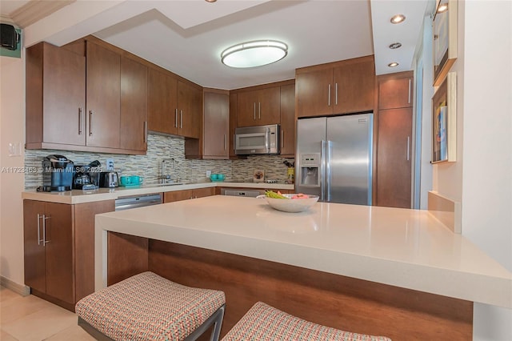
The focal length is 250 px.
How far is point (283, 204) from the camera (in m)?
1.259
